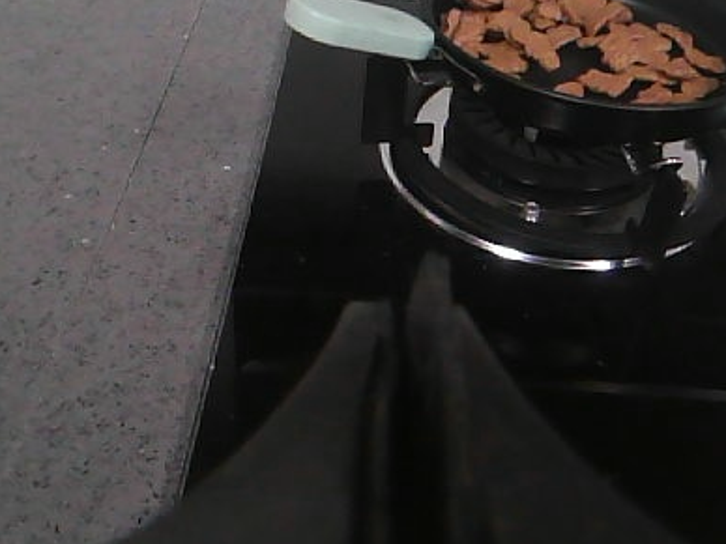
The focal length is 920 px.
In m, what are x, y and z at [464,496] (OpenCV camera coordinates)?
(0.009, 0.019, 0.080)

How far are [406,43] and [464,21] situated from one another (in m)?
0.099

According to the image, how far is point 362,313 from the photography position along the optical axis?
11.8 cm

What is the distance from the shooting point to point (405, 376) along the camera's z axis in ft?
0.377

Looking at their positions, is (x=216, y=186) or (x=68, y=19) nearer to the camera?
(x=216, y=186)

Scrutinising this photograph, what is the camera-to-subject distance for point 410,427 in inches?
4.36

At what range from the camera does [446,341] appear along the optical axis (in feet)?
0.354

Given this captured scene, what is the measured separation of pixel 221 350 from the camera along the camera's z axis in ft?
1.211

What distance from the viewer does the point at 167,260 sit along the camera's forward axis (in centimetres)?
40.7

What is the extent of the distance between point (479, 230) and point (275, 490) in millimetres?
341

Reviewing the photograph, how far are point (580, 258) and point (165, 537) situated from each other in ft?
1.157

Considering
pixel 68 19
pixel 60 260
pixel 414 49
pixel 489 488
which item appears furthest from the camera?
pixel 68 19

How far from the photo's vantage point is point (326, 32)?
32.8 centimetres

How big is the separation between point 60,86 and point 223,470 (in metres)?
0.462

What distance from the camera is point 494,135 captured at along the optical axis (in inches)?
16.60

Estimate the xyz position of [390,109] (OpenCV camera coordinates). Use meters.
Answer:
(0.013, -0.078, 0.434)

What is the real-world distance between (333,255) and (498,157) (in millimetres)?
88

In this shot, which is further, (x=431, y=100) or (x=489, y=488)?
(x=431, y=100)

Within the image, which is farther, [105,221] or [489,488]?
[105,221]

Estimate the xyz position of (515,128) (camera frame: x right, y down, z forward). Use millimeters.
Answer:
(72, -68, 428)

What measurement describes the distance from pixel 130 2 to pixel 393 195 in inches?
9.85

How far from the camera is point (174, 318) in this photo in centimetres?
38.3

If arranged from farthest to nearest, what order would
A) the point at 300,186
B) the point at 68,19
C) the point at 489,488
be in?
1. the point at 68,19
2. the point at 300,186
3. the point at 489,488
